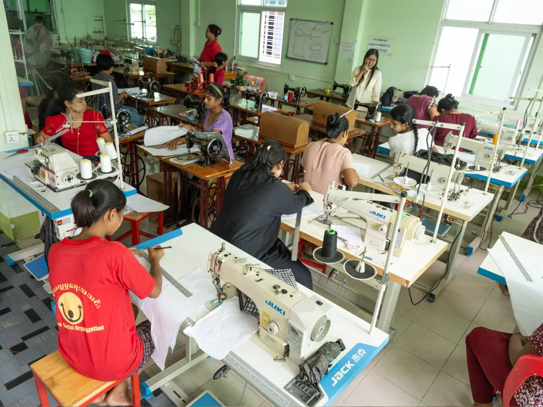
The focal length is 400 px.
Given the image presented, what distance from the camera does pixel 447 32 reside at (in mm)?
6256

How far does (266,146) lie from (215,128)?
4.81 feet

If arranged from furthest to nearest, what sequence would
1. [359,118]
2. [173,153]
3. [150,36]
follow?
[150,36]
[359,118]
[173,153]

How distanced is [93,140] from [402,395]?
9.93ft

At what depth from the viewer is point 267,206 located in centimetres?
223

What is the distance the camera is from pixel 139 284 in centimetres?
156

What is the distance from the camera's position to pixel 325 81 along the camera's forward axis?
756cm

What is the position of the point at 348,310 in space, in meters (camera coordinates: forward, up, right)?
(3.00, -0.80, 0.58)

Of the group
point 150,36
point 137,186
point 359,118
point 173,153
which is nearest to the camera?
point 173,153

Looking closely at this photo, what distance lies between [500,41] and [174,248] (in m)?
6.03

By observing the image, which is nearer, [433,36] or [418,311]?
[418,311]

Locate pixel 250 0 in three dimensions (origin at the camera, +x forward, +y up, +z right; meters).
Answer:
(8.22, 4.22, -0.45)

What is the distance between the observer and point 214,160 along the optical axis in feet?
11.1

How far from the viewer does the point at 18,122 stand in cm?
316

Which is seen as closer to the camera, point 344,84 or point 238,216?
point 238,216

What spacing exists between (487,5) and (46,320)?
6.75 m

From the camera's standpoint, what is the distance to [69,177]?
2.58 m

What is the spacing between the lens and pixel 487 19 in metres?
5.89

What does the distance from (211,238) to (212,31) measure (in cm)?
620

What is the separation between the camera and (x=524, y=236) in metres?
3.48

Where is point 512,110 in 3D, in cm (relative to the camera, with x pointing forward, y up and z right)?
(589, 136, 352)

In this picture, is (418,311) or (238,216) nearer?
(238,216)

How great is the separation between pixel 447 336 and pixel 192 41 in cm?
859
